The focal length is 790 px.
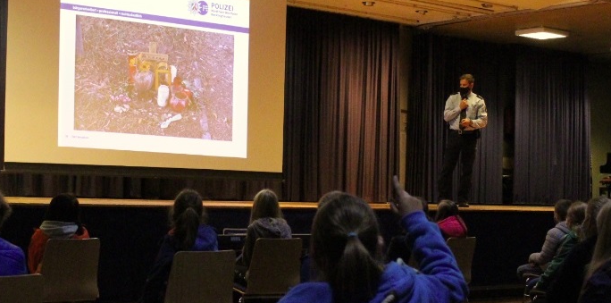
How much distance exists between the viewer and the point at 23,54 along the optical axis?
683 cm

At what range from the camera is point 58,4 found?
697cm

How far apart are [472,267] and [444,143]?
10.7 feet

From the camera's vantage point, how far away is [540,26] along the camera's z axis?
10.7 metres

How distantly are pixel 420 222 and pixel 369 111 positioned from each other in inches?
351

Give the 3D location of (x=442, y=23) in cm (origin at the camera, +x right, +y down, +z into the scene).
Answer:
(185, -173, 1071)

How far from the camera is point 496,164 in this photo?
11987 millimetres

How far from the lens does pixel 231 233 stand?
651 cm

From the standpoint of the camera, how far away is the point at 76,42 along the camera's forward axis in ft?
23.2

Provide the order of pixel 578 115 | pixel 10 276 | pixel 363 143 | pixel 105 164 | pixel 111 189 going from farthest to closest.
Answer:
pixel 578 115 → pixel 363 143 → pixel 111 189 → pixel 105 164 → pixel 10 276

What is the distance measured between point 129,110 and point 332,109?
12.0 feet

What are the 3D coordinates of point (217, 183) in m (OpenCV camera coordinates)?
(-1.06, 0.39, 9.58)

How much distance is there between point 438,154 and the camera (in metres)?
11.4

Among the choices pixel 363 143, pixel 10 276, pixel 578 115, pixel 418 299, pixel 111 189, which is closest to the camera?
pixel 418 299

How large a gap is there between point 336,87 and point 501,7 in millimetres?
2311

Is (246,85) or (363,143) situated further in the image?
(363,143)

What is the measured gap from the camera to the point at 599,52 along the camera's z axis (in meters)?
12.8

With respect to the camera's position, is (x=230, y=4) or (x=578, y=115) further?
(x=578, y=115)

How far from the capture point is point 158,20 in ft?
24.6

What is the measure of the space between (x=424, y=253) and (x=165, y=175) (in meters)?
5.91

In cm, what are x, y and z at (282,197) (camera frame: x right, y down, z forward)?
(-29, 59, 1011)

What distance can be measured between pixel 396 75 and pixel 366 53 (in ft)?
1.95

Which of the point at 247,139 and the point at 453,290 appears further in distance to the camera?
the point at 247,139
